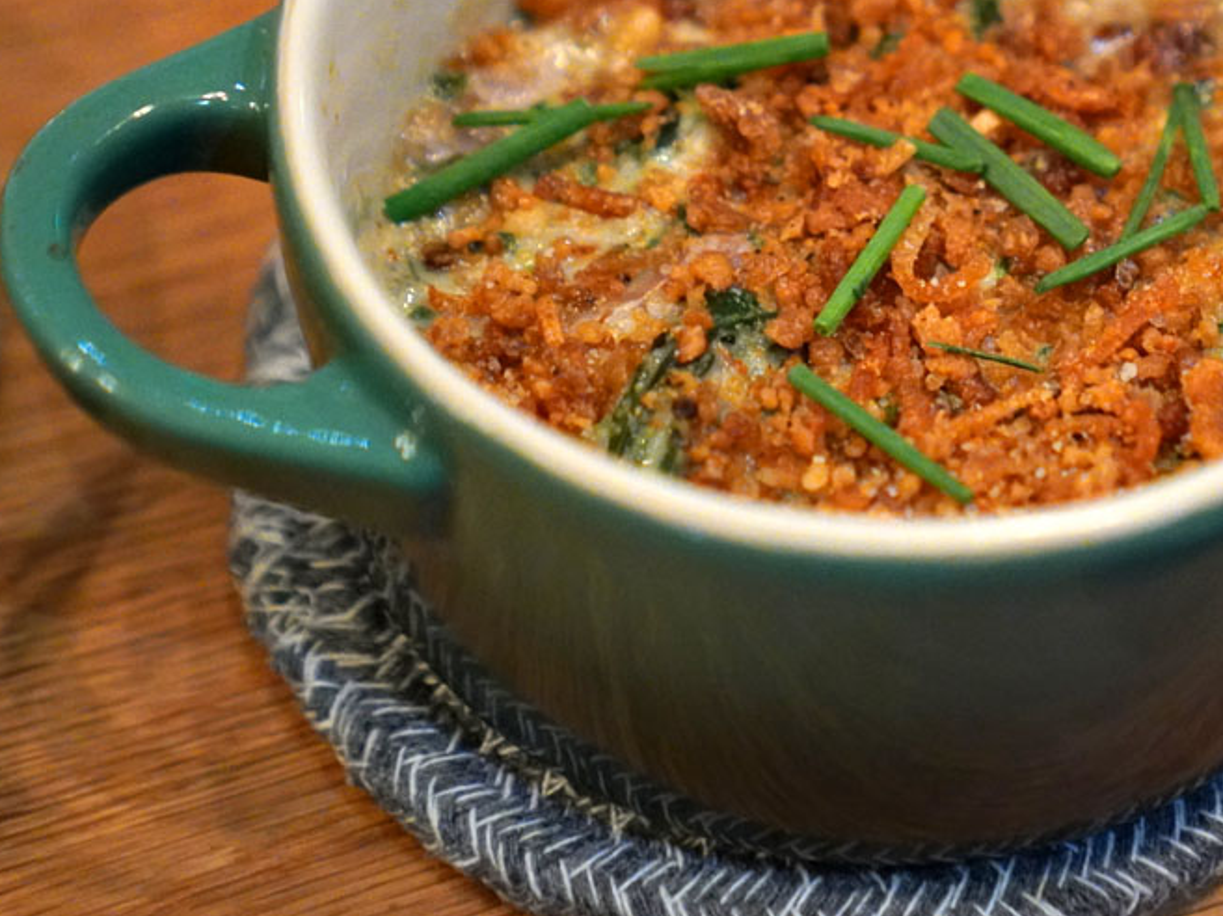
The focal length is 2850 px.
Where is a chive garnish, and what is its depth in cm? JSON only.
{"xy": [499, 155], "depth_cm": 26.9}
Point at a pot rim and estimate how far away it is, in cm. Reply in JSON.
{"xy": [909, 535], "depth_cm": 21.0}
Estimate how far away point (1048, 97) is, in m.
0.28
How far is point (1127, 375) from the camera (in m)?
0.25
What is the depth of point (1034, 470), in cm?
24.3
